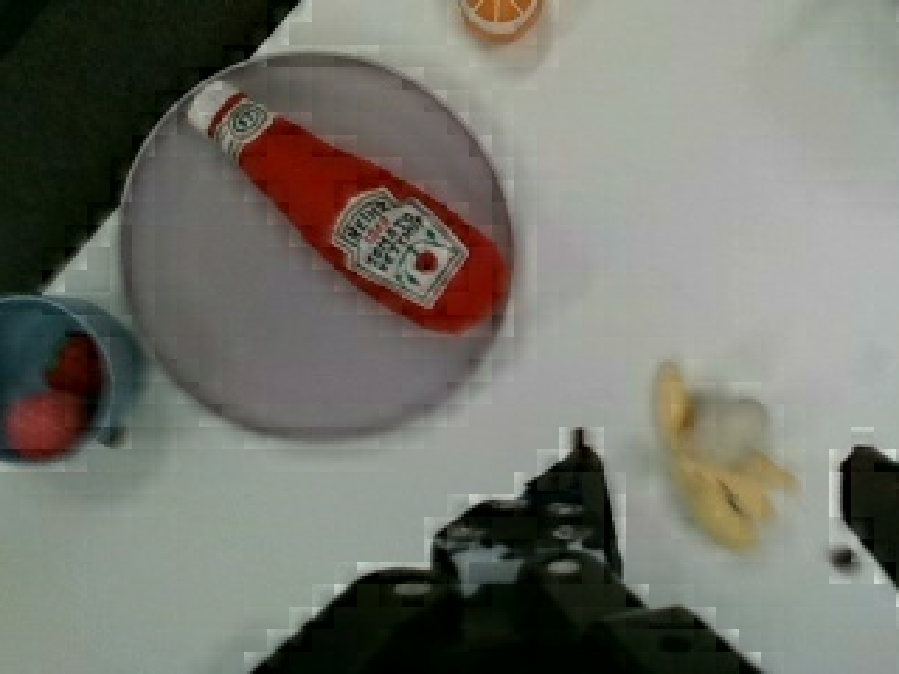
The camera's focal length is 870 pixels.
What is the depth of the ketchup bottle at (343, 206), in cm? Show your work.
Physical size ≈ 6.4 cm
Endpoints: (315, 249), (371, 165)
Size in the image = sqrt((371 - 315)^2 + (249 - 165)^2) = 101 px
Distance = focal length * physical size / size in the image = 870 * 6.4 / 101 = 55.1 cm
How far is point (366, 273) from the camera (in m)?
0.544
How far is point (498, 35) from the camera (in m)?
0.586
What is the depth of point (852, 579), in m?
0.584
